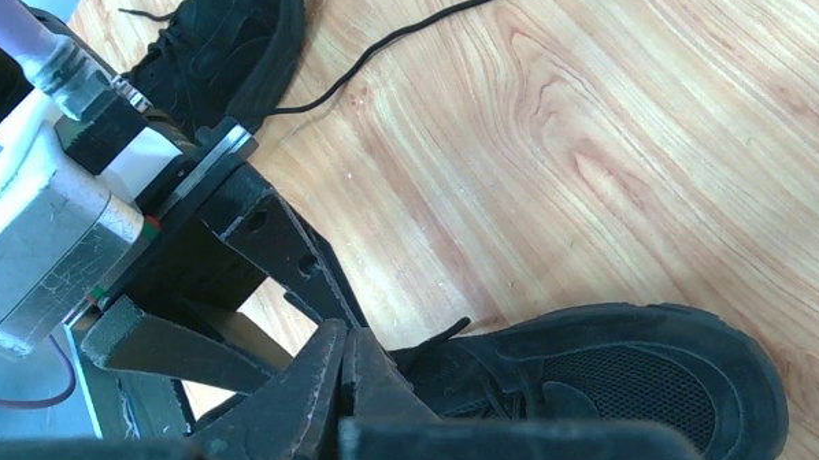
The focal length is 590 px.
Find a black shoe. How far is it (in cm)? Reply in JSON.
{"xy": [212, 71], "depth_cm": 41.8}
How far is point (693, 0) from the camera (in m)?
0.28
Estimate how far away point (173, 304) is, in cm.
19.2
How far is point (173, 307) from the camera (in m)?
0.19
